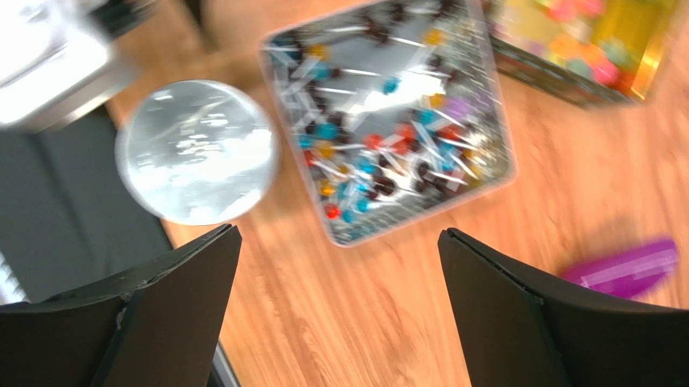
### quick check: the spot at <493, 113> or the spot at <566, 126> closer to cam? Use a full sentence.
Checking the spot at <493, 113> against the spot at <566, 126>, the one with less depth is the spot at <493, 113>.

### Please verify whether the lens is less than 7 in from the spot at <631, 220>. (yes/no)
no

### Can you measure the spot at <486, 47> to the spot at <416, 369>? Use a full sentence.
distance from the spot at <486, 47> to the spot at <416, 369> is roughly 12.6 in

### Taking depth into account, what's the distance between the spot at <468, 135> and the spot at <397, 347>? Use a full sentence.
Between the spot at <468, 135> and the spot at <397, 347>, the distance is 8.8 in.

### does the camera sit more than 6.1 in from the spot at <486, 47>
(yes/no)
yes

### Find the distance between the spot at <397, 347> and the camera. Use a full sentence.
The estimated depth of the spot at <397, 347> from the camera is 14.0 in.

